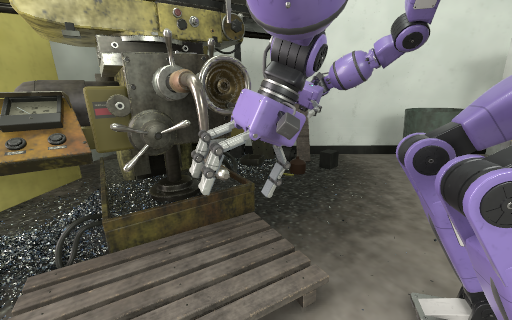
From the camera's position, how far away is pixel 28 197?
1.501 m

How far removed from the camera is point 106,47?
84.6 centimetres

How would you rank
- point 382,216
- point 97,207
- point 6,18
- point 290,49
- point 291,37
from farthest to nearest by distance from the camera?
point 6,18, point 382,216, point 97,207, point 290,49, point 291,37

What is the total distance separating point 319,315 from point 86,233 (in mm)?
967

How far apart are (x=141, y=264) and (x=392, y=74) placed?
90.38 inches

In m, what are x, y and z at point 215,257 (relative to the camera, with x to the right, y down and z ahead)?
(-0.136, 0.328, 0.813)

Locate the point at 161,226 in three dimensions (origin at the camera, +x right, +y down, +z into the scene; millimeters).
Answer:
(-393, 277, 1006)

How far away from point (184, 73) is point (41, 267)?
0.884 m

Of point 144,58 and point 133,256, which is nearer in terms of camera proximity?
point 144,58

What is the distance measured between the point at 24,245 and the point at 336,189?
153.7 centimetres

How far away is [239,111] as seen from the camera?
37.9 centimetres

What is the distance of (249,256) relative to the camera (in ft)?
2.665

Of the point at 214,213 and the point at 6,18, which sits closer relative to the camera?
the point at 214,213

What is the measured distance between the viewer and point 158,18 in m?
0.906

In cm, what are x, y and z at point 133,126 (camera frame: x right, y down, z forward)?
(-36.9, -10.1, 72.9)

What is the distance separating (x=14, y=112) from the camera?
0.660 meters

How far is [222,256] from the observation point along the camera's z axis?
0.817 meters

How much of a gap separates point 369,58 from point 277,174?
0.661m

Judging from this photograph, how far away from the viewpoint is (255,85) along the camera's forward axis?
89.14 inches

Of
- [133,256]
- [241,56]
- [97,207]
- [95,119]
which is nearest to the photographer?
[95,119]

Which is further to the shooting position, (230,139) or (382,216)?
(382,216)

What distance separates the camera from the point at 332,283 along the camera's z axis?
2.553 feet

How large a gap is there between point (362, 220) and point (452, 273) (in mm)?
383
